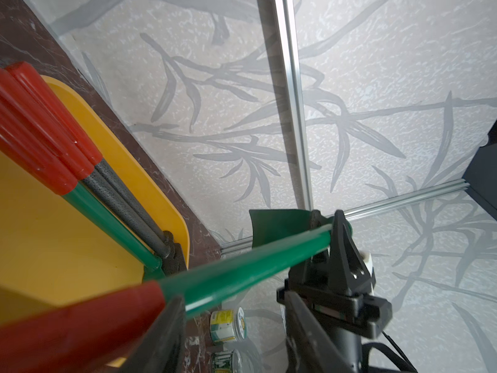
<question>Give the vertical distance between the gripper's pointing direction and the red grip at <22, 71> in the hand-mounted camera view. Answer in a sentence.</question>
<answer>The gripper's vertical error to the red grip at <22, 71>, expressed in its own frame, is 89 mm up.</answer>
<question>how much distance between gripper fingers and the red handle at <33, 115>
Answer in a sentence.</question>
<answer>From the end effector fingertips to the red handle at <33, 115> it is 235 mm.</answer>
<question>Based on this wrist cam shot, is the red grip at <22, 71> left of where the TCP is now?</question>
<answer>Yes.</answer>
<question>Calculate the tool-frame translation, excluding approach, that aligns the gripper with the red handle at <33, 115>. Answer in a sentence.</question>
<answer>To center the red handle at <33, 115> on the tool axis, the gripper moves 185 mm left and 55 mm up.</answer>
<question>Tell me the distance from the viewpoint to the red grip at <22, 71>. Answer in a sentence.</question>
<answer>Measured from the camera, the red grip at <22, 71> is 187 mm away.</answer>
